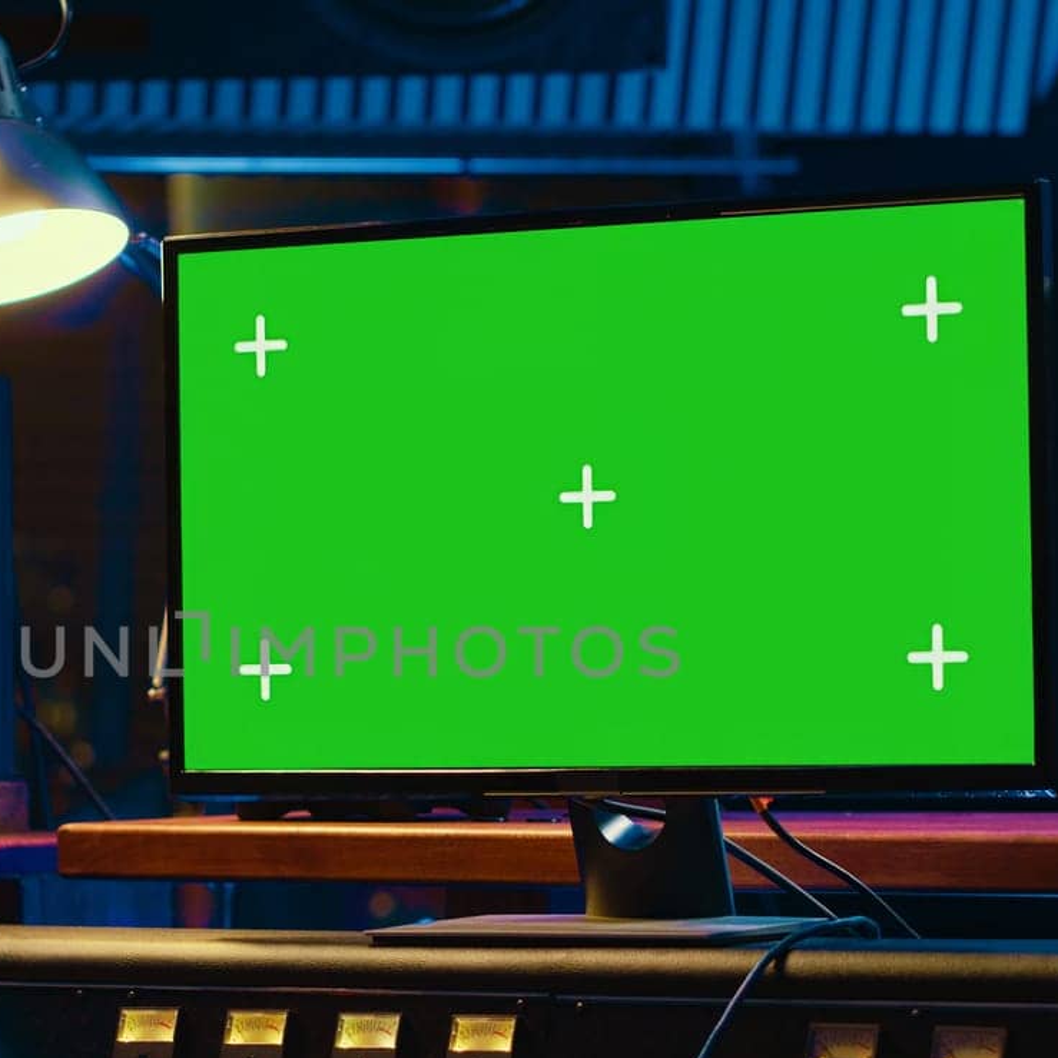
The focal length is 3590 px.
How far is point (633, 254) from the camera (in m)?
2.308
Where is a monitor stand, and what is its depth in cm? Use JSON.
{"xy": [626, 888], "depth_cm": 232.0}
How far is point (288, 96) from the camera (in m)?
3.382
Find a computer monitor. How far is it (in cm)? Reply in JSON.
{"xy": [612, 503], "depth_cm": 230.8}
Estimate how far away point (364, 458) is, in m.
2.353
